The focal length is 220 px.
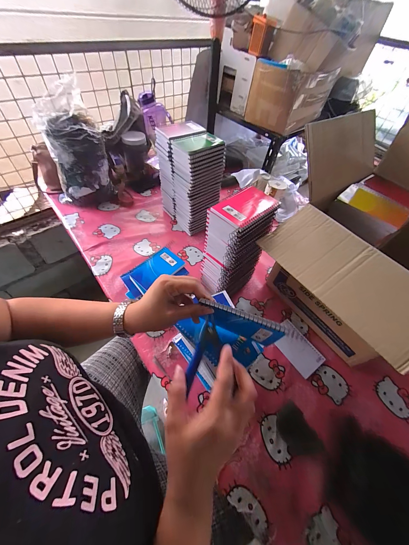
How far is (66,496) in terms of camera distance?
178 millimetres

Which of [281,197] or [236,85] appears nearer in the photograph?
[281,197]

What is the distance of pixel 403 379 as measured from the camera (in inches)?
20.57

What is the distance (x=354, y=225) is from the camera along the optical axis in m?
0.49

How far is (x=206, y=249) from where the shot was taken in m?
0.52

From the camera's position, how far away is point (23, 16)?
1414 millimetres

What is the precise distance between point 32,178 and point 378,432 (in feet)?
4.45

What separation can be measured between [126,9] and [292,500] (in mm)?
2812

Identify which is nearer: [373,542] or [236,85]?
[373,542]

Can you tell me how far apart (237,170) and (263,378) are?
0.89m

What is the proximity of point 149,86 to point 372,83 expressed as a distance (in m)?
1.17

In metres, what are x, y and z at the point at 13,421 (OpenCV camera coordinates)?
(-0.168, 0.131, 0.190)

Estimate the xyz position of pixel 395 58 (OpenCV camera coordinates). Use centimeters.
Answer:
(102.7, -115.6, 116.5)

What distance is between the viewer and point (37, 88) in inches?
29.18

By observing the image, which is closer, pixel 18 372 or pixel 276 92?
pixel 18 372

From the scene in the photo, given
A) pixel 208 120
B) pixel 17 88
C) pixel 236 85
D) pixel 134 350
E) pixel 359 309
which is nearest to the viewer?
pixel 359 309

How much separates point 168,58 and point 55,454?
134.1 centimetres

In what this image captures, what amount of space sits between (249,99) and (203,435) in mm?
1229

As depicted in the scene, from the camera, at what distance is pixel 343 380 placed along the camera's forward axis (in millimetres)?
517

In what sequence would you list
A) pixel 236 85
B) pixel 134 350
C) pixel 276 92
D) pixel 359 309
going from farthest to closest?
1. pixel 236 85
2. pixel 276 92
3. pixel 134 350
4. pixel 359 309

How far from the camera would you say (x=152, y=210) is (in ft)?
2.75

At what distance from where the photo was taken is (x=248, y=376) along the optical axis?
0.27 m

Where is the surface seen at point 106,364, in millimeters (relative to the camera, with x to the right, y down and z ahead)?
(-244, 230, 538)
